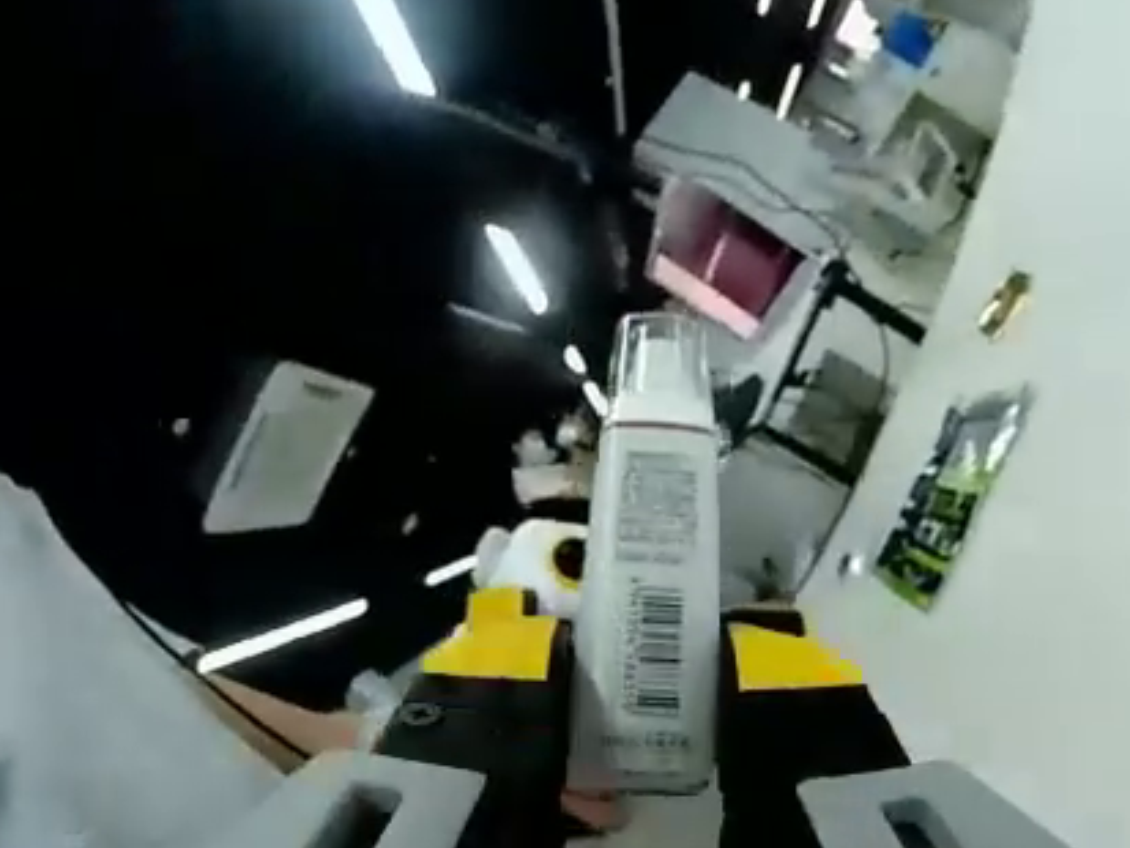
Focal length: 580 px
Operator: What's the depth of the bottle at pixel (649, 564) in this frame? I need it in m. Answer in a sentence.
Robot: The camera is separated from the bottle at pixel (649, 564) by 0.11 m.
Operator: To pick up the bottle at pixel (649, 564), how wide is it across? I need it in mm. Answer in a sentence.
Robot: A gripper closing on the bottle at pixel (649, 564) needs an opening of about 26 mm.
